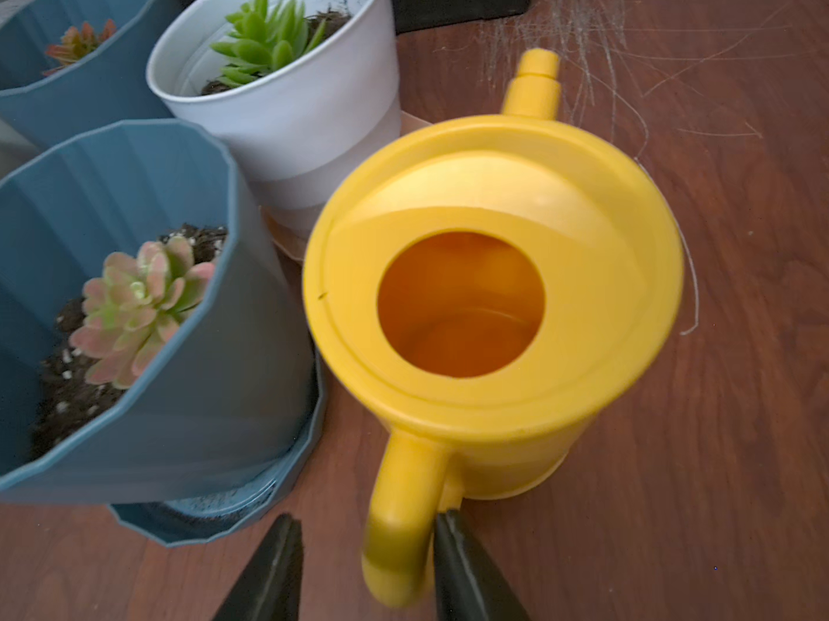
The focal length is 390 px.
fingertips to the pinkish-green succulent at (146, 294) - 12 centimeters
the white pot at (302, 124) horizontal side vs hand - Left
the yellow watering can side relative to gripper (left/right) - Right
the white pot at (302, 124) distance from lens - 17 centimeters
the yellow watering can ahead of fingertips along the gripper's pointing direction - 4 centimeters
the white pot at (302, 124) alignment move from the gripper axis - Left: 3 centimeters, up: 8 centimeters
